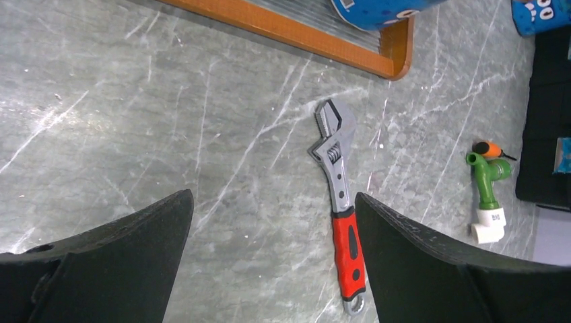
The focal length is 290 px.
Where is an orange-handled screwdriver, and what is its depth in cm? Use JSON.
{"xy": [486, 148], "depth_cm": 48.1}
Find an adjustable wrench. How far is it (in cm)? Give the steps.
Pixel: (330, 151)
Edges: (330, 99), (341, 295)
Apparent size = √((341 − 330)² + (295 − 99)²) = 196 px
Actual size ≈ 22.6 cm
Depth = focal length × actual size / apparent size = 290 × 22.6 / 196 = 33.4 cm
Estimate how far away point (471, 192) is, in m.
0.505
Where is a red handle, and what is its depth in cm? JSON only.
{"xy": [349, 262], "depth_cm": 33.0}
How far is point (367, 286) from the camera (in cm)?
36.9
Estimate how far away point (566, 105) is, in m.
0.558
